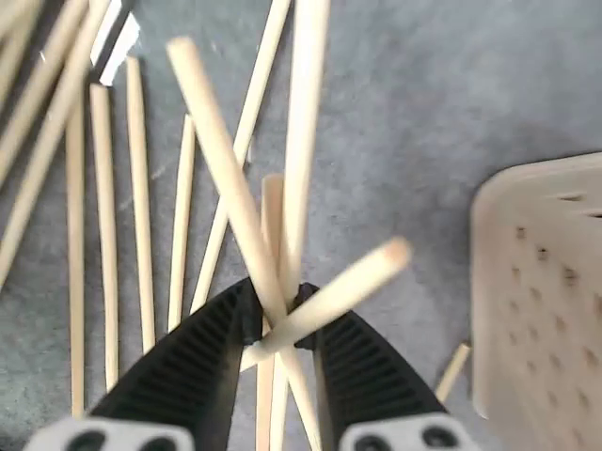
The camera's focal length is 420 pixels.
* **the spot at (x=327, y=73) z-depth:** 0.164 meters
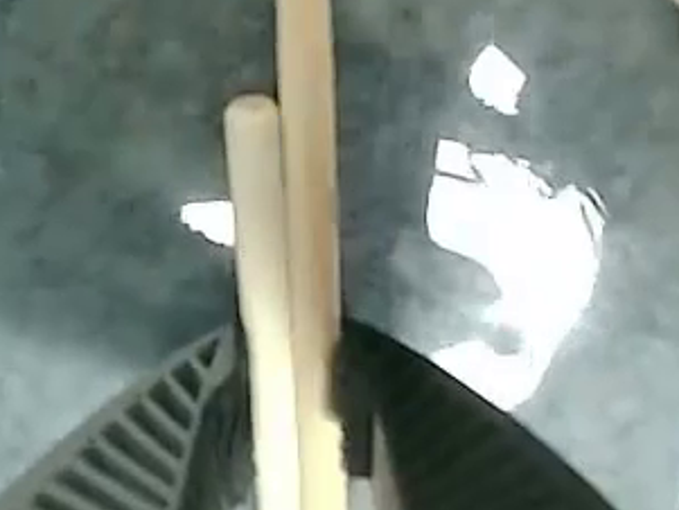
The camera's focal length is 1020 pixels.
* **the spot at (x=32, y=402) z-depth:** 0.110 meters
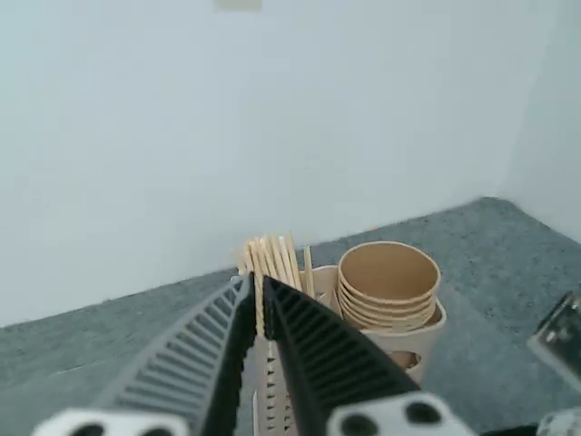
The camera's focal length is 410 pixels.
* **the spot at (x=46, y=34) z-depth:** 0.361 meters
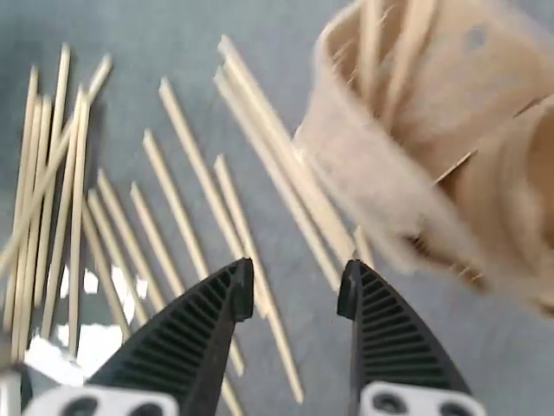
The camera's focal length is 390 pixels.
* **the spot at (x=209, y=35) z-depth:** 0.305 meters
